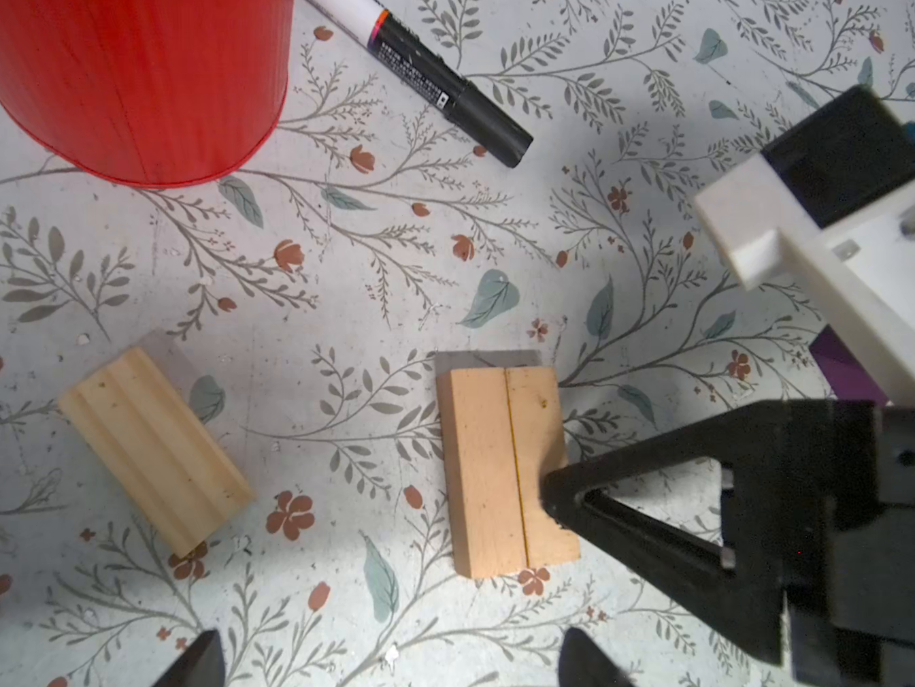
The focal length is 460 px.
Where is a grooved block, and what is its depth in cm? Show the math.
Position in the image: (154, 453)
Edges: (95, 370), (219, 528)
Size in the image = sqrt((219 - 95)^2 + (528 - 370)^2) = 201 px
Real size: about 6.0 cm
Depth = focal length * real size / size in the image = 460 * 6.0 / 201 = 13.7 cm
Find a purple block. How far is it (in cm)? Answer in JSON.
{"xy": [843, 371], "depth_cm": 25.8}
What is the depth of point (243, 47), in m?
0.135
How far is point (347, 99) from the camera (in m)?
0.199
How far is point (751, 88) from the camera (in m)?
0.284
